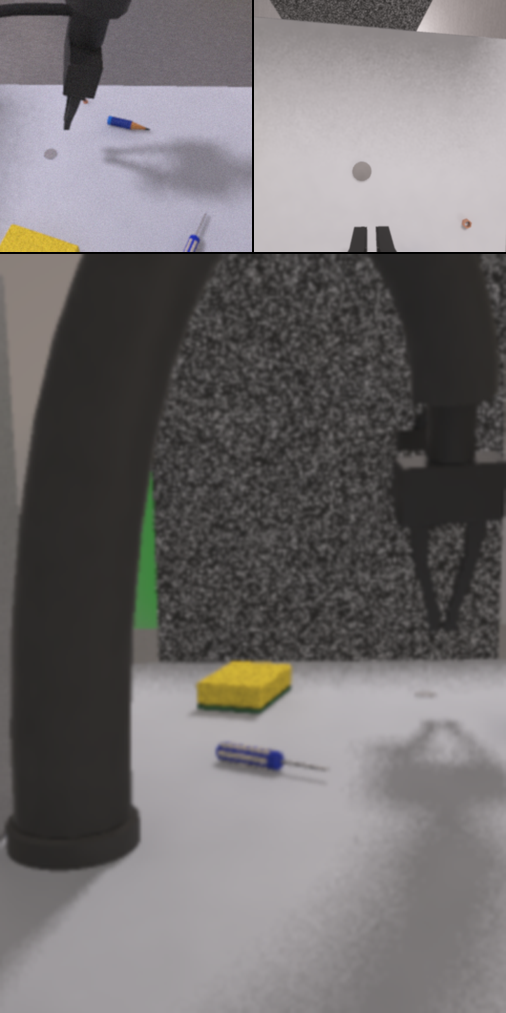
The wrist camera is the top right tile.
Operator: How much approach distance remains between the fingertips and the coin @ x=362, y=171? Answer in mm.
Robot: 85 millimetres along the approach axis.
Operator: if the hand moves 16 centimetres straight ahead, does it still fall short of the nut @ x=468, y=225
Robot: No
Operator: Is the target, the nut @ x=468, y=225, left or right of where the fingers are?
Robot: From what I can see, right.
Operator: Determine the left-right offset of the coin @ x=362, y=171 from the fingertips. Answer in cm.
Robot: It's 1.0 centimetres to the left.
